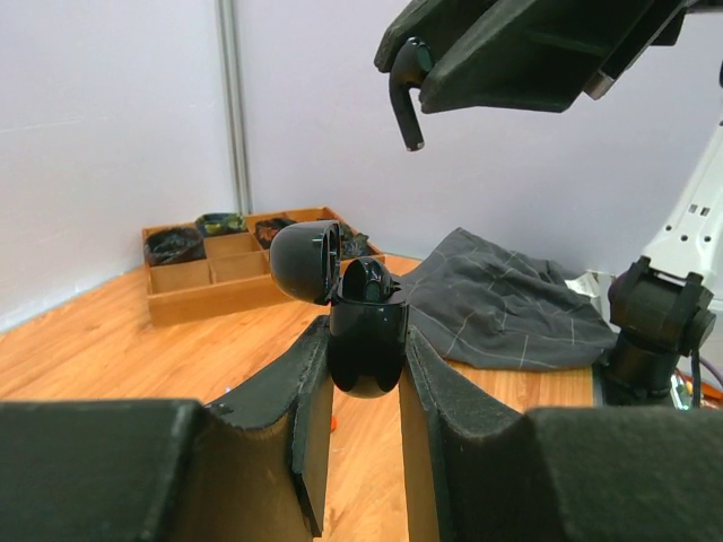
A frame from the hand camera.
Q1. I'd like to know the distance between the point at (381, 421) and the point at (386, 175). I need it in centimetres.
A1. Roughly 52.9 cm.

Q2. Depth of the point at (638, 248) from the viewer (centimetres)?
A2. Roughly 74.0 cm.

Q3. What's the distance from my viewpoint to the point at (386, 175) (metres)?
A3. Roughly 0.856 m.

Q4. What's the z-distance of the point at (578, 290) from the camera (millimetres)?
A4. Roughly 640 mm.

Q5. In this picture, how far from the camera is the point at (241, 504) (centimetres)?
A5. Roughly 5.2 cm.

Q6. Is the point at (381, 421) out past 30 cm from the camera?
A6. Yes.

